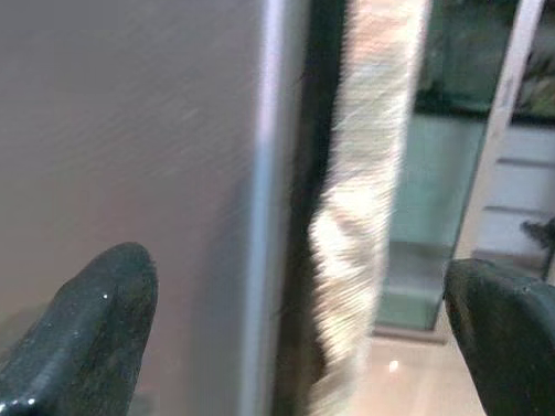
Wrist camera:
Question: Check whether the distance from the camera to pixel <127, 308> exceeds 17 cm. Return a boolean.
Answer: false

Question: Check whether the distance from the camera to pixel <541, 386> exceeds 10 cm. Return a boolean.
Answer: false

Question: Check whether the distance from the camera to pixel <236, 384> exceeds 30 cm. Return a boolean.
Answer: false

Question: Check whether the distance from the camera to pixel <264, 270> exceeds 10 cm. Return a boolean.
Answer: true

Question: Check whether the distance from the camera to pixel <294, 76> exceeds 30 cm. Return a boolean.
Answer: false

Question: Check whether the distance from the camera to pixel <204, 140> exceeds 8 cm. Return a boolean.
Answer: true

